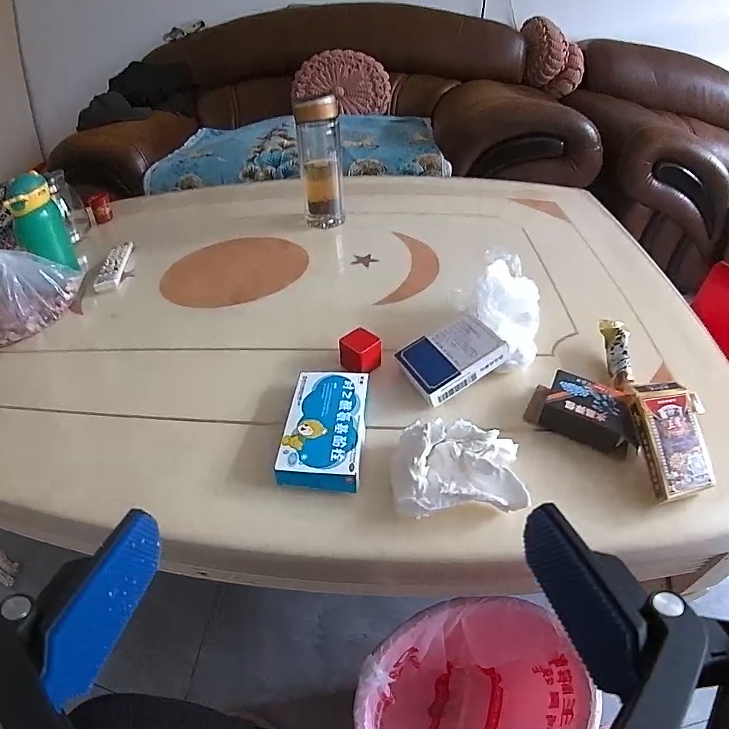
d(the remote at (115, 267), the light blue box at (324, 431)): 47 cm
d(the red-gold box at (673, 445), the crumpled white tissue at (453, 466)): 19 cm
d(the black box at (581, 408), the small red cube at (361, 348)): 20 cm
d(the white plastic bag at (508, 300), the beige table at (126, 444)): 38 cm
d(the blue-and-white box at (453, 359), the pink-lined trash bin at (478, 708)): 54 cm
